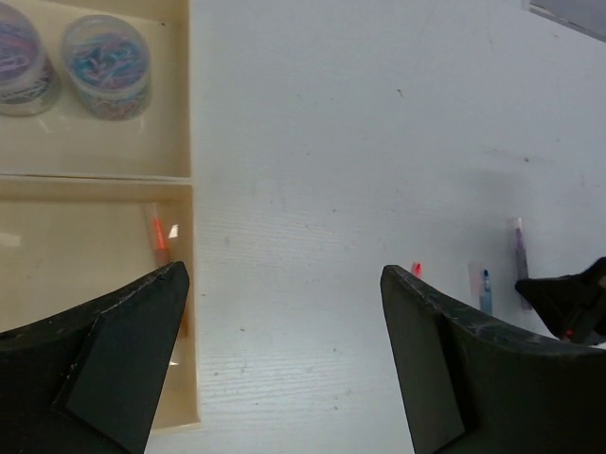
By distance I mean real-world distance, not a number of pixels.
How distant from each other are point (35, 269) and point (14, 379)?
268 millimetres

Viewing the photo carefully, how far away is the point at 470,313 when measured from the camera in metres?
0.093

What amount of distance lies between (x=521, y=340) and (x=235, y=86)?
0.339 metres

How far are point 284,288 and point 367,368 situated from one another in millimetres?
121

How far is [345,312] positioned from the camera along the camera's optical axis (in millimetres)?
372

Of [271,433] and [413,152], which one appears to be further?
[413,152]

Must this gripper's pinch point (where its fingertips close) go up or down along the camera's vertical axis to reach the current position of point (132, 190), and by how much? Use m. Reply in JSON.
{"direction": "up", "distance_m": 0.046}

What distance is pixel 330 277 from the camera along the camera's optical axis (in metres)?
0.370

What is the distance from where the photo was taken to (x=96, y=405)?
8.5 centimetres

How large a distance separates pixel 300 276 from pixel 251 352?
0.083 m

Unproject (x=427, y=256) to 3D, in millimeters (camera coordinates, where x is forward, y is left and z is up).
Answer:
(414, -147, -29)

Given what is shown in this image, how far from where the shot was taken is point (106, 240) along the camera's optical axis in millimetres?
300

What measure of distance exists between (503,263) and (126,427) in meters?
0.464

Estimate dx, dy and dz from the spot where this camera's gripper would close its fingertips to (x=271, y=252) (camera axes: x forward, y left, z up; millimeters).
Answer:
(202, 18, -4)

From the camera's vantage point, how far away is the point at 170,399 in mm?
289

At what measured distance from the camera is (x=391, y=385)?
1.256 feet

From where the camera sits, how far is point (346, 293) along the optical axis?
37.4 centimetres

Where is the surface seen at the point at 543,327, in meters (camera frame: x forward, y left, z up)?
(0.467, -0.315, -0.124)

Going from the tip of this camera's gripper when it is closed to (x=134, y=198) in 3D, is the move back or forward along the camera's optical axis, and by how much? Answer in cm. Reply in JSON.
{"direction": "forward", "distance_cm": 14.4}

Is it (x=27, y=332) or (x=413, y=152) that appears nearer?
(x=27, y=332)

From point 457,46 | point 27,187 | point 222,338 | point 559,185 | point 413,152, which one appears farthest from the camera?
point 559,185

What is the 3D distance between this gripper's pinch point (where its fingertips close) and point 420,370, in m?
0.066

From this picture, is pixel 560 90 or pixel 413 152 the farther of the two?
pixel 560 90

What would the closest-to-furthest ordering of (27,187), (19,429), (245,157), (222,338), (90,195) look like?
(19,429) → (27,187) → (90,195) → (222,338) → (245,157)

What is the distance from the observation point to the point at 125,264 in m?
0.304

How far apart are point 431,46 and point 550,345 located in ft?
1.526

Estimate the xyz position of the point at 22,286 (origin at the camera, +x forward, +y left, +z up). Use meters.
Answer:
(0.277, 0.206, -0.042)
